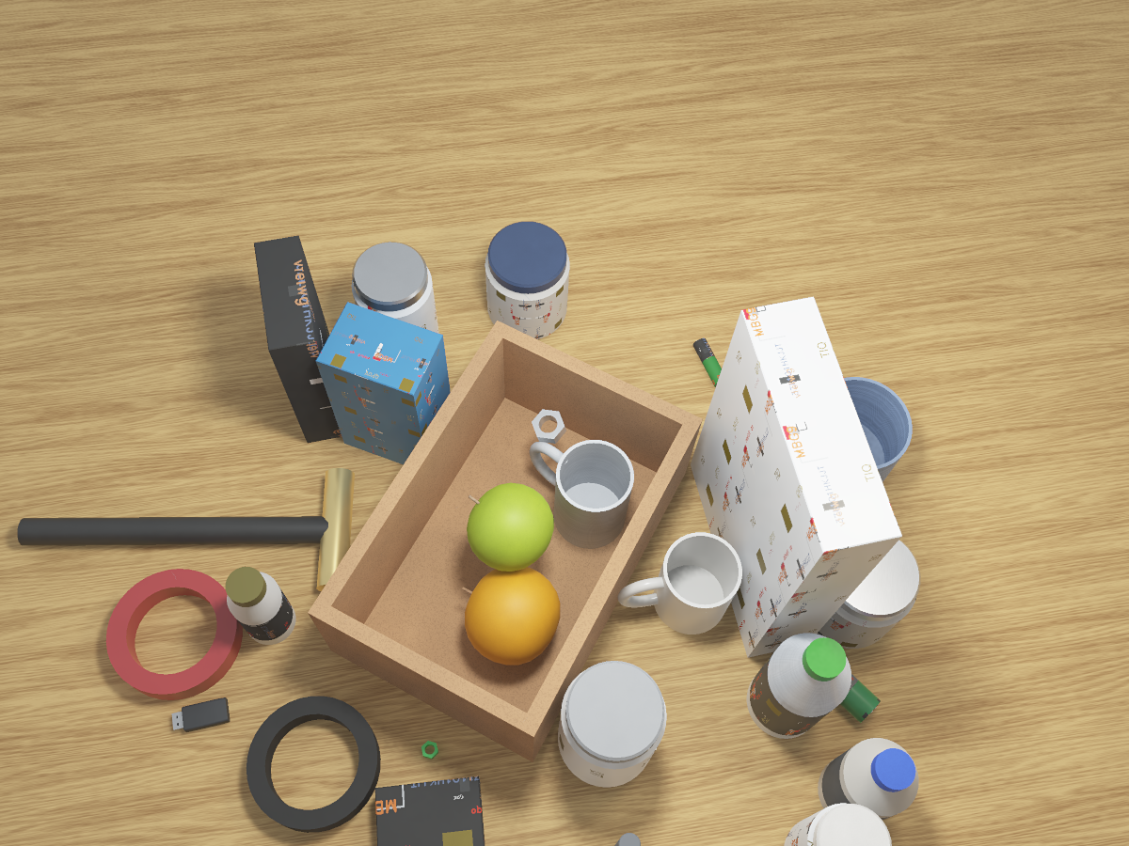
point [913, 305]-the box at [789, 477] closer to camera = The box at [789, 477]
the bottle at [871, 778] / the jar at [611, 723] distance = 0.20m
range to the bottle at [871, 778] = 0.86m
distance the box at [789, 477] to point [499, 695] = 0.35m
extra camera distance point [895, 475] compared to the jar at [611, 723] = 0.23m
distance from camera to point [642, 655] = 1.01m
